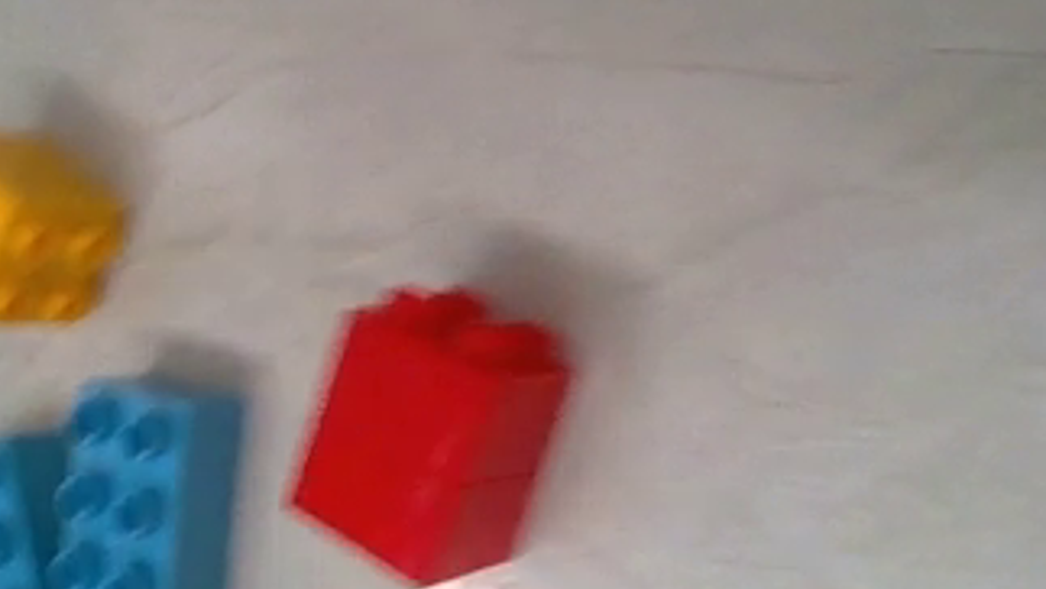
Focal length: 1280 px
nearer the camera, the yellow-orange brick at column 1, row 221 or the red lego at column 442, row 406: red lego
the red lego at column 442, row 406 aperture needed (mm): 40
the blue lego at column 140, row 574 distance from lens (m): 0.26
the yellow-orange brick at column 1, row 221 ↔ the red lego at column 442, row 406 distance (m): 0.12
